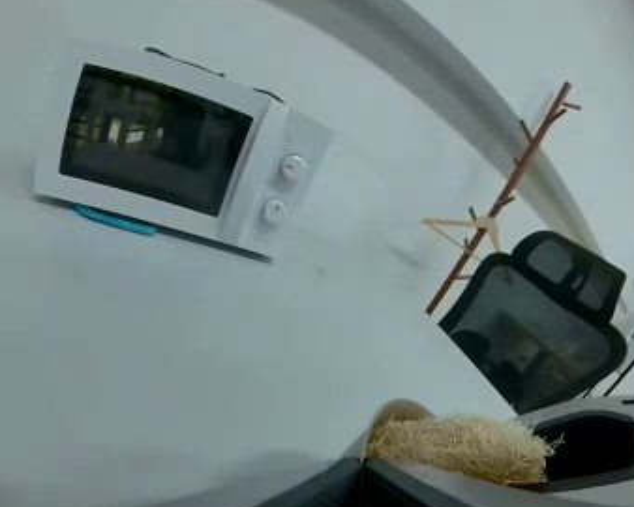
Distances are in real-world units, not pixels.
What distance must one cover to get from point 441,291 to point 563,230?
1112 mm

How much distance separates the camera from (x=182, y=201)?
0.445 m

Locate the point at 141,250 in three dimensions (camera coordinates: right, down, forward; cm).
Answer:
(-24.9, -1.3, 38.6)

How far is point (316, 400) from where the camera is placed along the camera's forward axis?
258 mm

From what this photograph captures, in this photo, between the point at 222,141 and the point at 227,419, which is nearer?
the point at 227,419

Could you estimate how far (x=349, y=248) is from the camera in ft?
3.695

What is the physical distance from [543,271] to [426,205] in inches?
21.69

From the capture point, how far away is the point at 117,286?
0.972 ft

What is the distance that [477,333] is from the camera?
0.752m

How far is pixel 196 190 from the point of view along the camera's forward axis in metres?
0.445

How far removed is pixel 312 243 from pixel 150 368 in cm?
59.1

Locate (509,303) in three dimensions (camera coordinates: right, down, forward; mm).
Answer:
(575, 128, 726)

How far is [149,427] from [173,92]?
421 millimetres

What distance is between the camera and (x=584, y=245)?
1.499 metres

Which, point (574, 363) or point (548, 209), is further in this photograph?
point (548, 209)

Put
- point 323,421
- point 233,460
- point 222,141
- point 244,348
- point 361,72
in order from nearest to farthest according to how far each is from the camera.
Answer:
1. point 233,460
2. point 323,421
3. point 244,348
4. point 222,141
5. point 361,72

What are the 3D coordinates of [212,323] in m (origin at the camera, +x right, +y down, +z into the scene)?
(-0.119, 0.076, 0.309)

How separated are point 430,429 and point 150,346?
0.815ft

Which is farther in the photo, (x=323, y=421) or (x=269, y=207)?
(x=269, y=207)

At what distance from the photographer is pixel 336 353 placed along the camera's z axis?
0.351 meters

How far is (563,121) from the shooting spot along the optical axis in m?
0.955

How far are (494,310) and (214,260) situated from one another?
778 millimetres

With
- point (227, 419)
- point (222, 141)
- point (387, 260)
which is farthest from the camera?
point (387, 260)
